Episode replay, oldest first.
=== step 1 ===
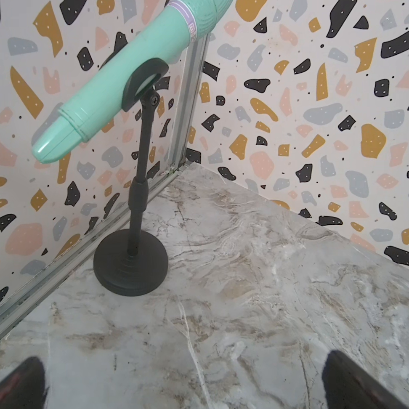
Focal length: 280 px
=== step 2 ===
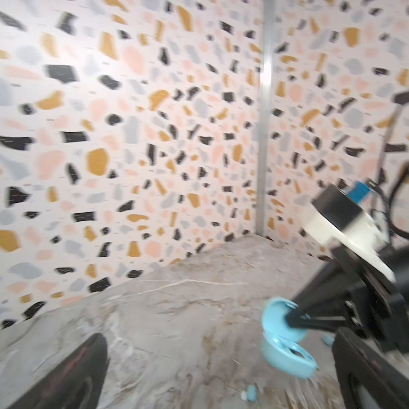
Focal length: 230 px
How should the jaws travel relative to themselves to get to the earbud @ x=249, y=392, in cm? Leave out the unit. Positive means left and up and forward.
(-4.8, -31.6, 14.0)

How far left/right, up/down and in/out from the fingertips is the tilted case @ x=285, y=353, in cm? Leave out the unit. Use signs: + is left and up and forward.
(-6.6, -13.4, 8.2)

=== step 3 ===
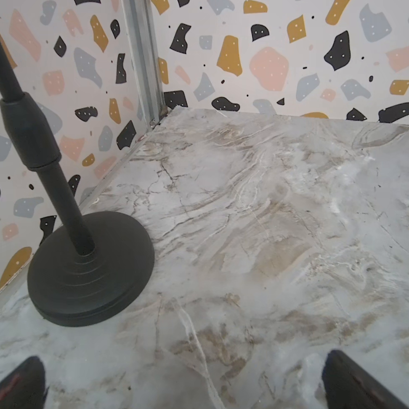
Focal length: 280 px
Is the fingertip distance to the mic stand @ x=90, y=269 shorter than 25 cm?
yes

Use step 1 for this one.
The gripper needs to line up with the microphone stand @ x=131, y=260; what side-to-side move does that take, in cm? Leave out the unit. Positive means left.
7.7

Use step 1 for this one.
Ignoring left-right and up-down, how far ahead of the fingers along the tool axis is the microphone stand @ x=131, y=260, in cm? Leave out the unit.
28.0

